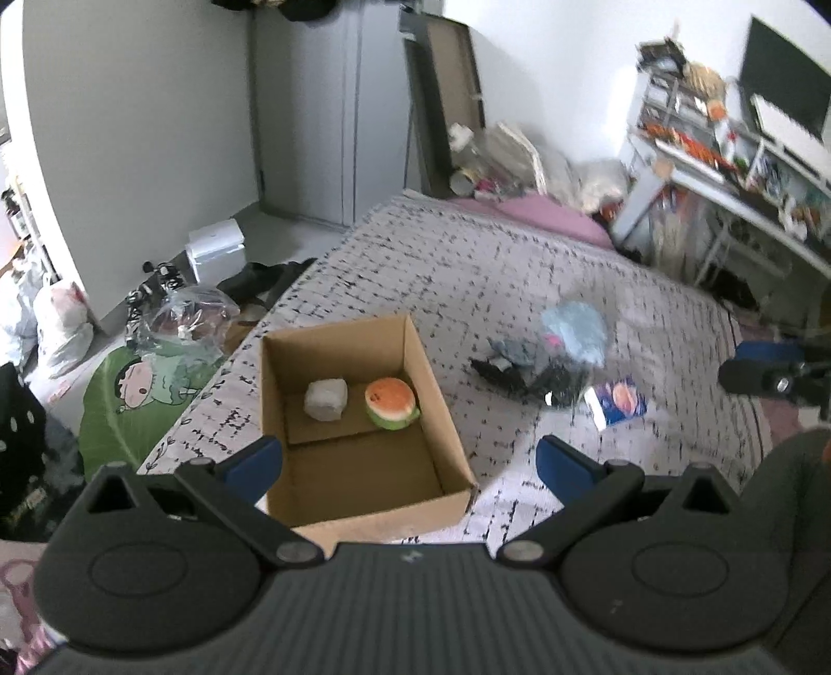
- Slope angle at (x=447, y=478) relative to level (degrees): 88
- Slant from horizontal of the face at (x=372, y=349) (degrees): 84
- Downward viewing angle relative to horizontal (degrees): 45
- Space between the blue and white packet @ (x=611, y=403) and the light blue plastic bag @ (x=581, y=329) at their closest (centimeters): 2.8
